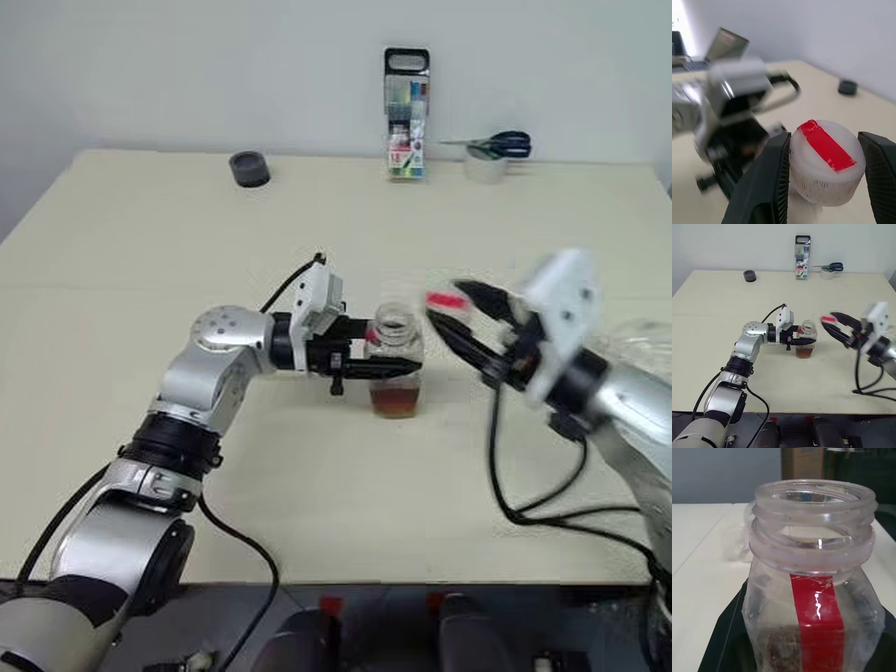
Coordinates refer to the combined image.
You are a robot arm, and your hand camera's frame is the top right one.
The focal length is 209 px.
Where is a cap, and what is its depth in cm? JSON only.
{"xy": [826, 161], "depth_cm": 8.4}
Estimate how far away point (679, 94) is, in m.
0.21
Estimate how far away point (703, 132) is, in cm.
21.3
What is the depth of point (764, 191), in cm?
6.1
